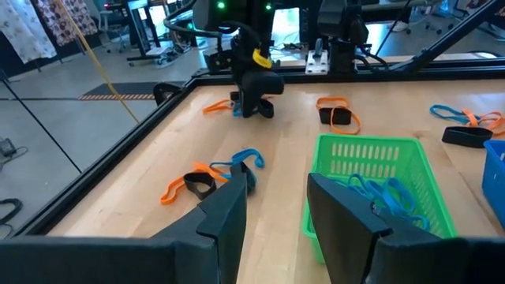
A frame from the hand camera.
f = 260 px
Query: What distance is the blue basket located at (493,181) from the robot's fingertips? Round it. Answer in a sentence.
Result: The fingertips are 28 cm from the blue basket located at (493,181).
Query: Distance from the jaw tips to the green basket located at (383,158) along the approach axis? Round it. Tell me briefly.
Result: Approx. 19 cm.
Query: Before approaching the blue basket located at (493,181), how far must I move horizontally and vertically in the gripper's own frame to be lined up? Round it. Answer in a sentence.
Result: The sideways and vertical offset from the gripper's axis to the blue basket located at (493,181) is 23 cm right and 7 cm down.
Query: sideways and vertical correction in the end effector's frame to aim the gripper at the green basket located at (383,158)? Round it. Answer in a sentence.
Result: The alignment correction needed for the green basket located at (383,158) in gripper coordinates is 14 cm right and 6 cm down.
